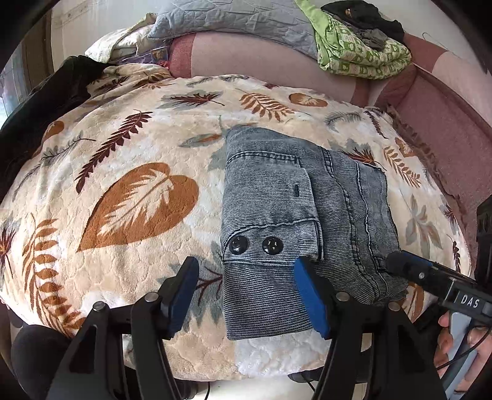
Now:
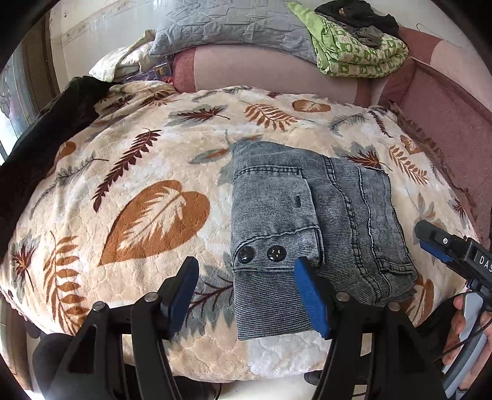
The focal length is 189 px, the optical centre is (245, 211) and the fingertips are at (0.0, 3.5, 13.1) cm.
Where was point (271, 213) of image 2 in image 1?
[267, 201]
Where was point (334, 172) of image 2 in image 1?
[332, 164]
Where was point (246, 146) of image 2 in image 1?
[241, 131]
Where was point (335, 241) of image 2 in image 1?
[334, 235]
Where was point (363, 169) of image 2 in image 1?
[361, 165]
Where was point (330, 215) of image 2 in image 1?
[329, 208]
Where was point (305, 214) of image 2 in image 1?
[304, 204]
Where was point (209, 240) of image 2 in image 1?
[197, 227]
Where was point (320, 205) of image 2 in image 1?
[319, 197]
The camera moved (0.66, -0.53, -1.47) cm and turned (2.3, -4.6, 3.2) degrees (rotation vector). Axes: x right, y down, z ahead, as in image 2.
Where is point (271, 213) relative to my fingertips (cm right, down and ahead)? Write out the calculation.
In image 1: (267, 201)
Lens distortion: small
Without the rotation = (267, 201) rotated by (-2.3, 4.6, -3.2) degrees = (282, 207)
Disparity in x = 282 - 271 = 11 px
Pixels from centre = 282 - 245 = 37 px
Depth = (focal length · move right - pixels from centre · move ahead) / disparity = (189 · 0.66 - 37 · (-1.47)) / 11 = (124.74 - (-54.39)) / 11 = 179.13 / 11 = 16.3 cm
Right of the camera = (x - centre x) · depth / focal length = (271 - 245) · 16.3 / 189 = 2.2 cm
Down from the camera = (y - centre y) · depth / focal length = (213 - 211) · 16.3 / 189 = 0.2 cm
Offset = (right, down, depth) - fingertips = (2.2, 0.2, 16.3) - (0.0, 3.5, 13.1) = (2.2, -3.3, 3.2) cm
Between the fingers? no
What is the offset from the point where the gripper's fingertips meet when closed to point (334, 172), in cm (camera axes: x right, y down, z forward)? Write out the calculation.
In image 1: (332, 164)
Lens distortion: large, but it mostly cancels out here
Without the rotation = (332, 164) rotated by (-2.3, 4.6, -3.2) degrees = (347, 165)
Disparity in x = 347 - 334 = 13 px
Pixels from centre = 347 - 245 = 102 px
Depth = (focal length · move right - pixels from centre · move ahead) / disparity = (189 · 0.66 - 102 · (-1.47)) / 13 = (124.74 - (-149.94)) / 13 = 274.68 / 13 = 21.1 cm
Right of the camera ≈ 10.9 cm
Down from the camera ≈ -4.9 cm
Offset = (right, down, depth) - fingertips = (10.9, -4.9, 21.1) - (0.0, 3.5, 13.1) = (10.9, -8.4, 8.0) cm
Between the fingers? no
